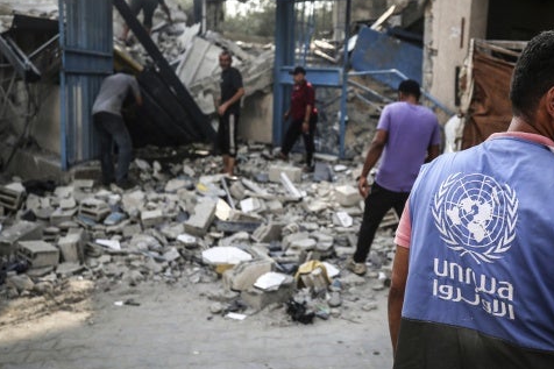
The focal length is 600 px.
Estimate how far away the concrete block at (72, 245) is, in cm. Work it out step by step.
Opposite edges: (70, 233), (70, 262)
Real span ≈ 29.6 cm
Span in pixels = 262 − 233 = 29 px
Depth = focal length × real span / span in pixels = 600 × 29.6 / 29 = 612.4 cm
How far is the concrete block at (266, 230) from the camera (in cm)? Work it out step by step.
Opposite edges: (251, 235), (282, 235)
Real span ≈ 35.9 cm
Span in pixels = 282 − 251 = 31 px
Depth = focal length × real span / span in pixels = 600 × 35.9 / 31 = 694.8 cm
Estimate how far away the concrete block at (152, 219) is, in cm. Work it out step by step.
Opposite edges: (139, 216), (165, 216)
Real span ≈ 30.3 cm
Span in pixels = 165 − 139 = 26 px
Depth = focal length × real span / span in pixels = 600 × 30.3 / 26 = 699.2 cm
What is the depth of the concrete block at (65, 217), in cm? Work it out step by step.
Opposite edges: (49, 218), (77, 210)
Real span ≈ 33.4 cm
Span in pixels = √((77 − 49)² + (218 − 210)²) = 29 px
Depth = focal length × real span / span in pixels = 600 × 33.4 / 29 = 691.0 cm
